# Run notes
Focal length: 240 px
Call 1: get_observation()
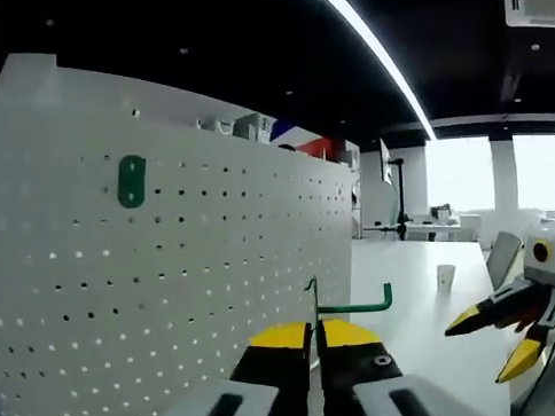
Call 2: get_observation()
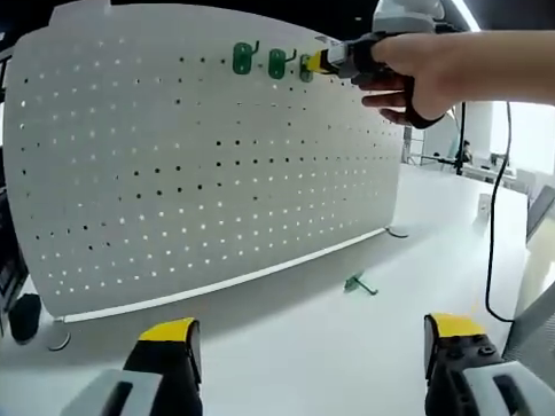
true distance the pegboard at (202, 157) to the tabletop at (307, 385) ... 0.28 m
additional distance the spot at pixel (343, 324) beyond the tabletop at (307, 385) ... 0.08 m
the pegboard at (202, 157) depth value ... 0.28 m
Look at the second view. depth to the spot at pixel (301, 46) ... 0.30 m
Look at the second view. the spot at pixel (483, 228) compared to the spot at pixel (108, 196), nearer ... the spot at pixel (108, 196)
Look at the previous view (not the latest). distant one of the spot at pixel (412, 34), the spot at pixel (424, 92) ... the spot at pixel (424, 92)
